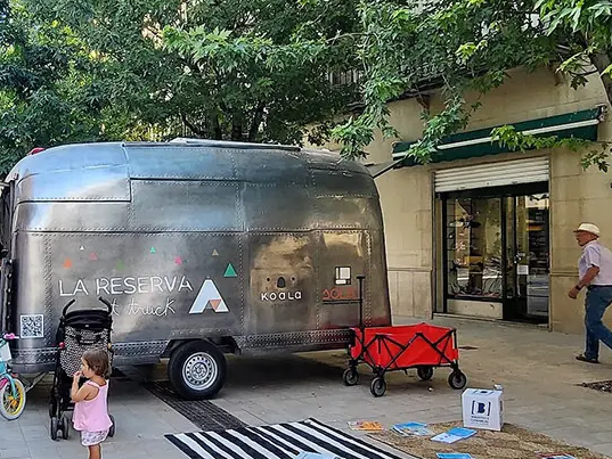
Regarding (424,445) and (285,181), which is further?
(285,181)

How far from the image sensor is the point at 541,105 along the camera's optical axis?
1380cm

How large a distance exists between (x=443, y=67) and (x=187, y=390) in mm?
5001

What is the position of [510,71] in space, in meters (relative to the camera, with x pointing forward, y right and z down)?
(14.20, 3.95, -3.09)

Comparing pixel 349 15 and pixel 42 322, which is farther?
pixel 349 15

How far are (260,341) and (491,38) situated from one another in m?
4.64

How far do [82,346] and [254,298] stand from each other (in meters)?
2.34

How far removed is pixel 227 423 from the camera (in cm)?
690

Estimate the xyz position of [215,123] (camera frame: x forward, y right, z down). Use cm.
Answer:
(1203, -155, -182)

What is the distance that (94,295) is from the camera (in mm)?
7314

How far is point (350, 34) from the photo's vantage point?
10229mm

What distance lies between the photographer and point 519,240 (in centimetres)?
1474

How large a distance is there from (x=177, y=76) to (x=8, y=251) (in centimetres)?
437

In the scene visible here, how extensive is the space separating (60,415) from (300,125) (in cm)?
804

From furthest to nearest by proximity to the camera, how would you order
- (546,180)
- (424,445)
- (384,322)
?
(546,180), (384,322), (424,445)

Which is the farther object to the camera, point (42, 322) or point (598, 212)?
point (598, 212)

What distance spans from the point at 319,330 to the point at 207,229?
1.89 metres

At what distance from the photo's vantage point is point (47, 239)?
7.11 metres

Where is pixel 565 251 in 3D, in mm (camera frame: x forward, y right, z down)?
(13483, 4752, 400)

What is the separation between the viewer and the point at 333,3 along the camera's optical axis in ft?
35.5

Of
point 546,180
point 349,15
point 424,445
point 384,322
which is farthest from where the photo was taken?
point 546,180

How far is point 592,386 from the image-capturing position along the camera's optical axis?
8.78 metres

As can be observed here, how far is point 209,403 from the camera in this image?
769 cm
